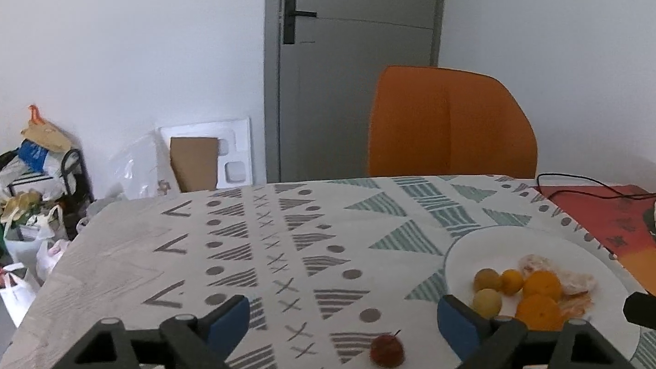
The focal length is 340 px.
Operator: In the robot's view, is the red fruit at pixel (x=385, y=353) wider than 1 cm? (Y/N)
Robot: Y
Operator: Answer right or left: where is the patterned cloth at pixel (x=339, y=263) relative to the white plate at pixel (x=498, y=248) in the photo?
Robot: left
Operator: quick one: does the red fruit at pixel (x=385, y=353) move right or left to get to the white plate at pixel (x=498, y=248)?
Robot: right
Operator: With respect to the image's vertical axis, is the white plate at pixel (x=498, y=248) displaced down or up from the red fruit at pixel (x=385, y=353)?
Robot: up
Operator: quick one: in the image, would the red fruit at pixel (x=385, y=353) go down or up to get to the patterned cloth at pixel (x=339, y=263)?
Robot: up
